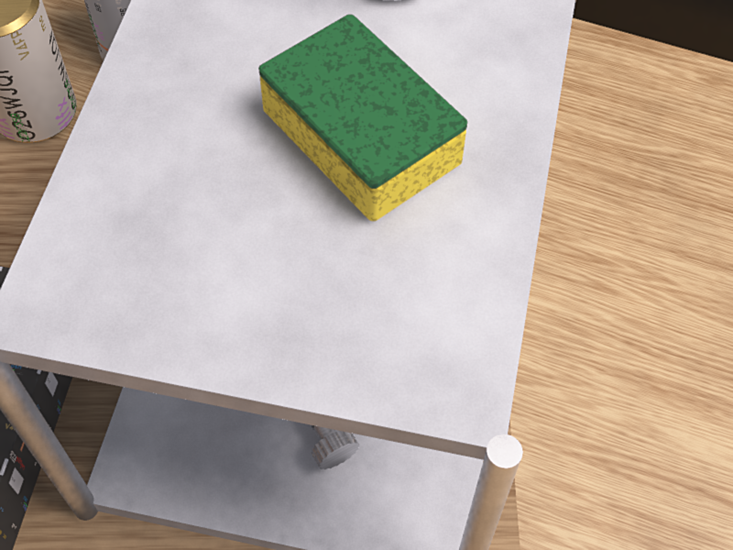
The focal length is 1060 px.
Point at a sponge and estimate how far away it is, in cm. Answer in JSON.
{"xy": [363, 115], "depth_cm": 50.6}
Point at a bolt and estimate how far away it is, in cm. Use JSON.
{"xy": [333, 446], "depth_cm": 65.3}
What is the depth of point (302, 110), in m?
0.51
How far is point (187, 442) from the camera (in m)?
0.69
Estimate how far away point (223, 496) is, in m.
0.67
